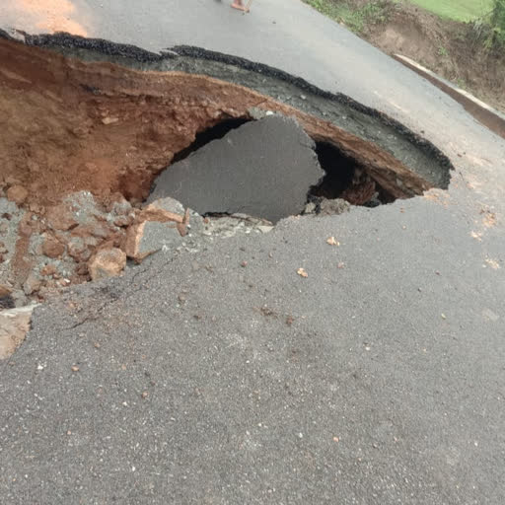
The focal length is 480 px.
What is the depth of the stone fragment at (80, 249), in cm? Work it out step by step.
Opposite edges: (79, 237), (79, 261)
Real size ≈ 22.9 cm
Size in the image = 261 - 237 = 24 px
Depth = focal length × real size / size in the image = 480 × 22.9 / 24 = 458.0 cm
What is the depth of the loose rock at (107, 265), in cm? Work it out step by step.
Opposite edges: (88, 264), (126, 263)
Real size ≈ 26.8 cm
Size in the image = √((126 - 88)² + (264 - 263)²) = 38 px
Depth = focal length × real size / size in the image = 480 × 26.8 / 38 = 338.5 cm
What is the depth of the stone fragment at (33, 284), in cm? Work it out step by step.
Opposite edges: (38, 275), (26, 294)
Real size ≈ 20.7 cm
Size in the image = √((38 - 26)² + (294 - 275)²) = 22 px
Depth = focal length × real size / size in the image = 480 × 20.7 / 22 = 451.6 cm
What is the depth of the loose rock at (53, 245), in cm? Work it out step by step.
Opposite edges: (41, 247), (65, 247)
Real size ≈ 23.5 cm
Size in the image = 65 - 41 = 24 px
Depth = focal length × real size / size in the image = 480 × 23.5 / 24 = 470.0 cm
